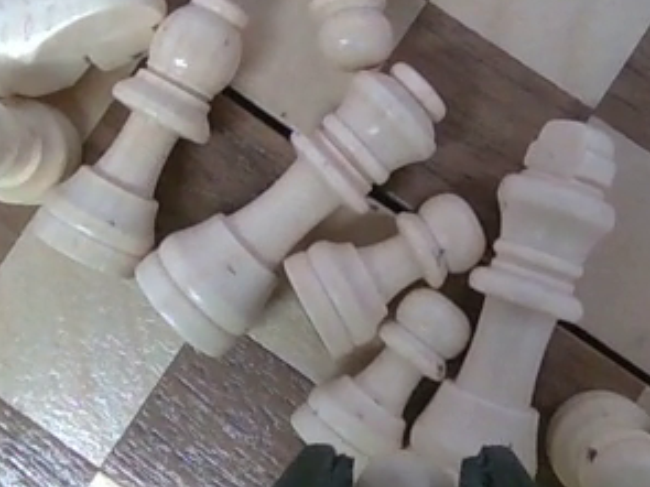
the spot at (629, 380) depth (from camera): 12.8 cm
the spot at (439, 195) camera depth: 13.0 cm
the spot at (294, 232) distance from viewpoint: 12.1 cm
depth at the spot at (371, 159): 11.9 cm
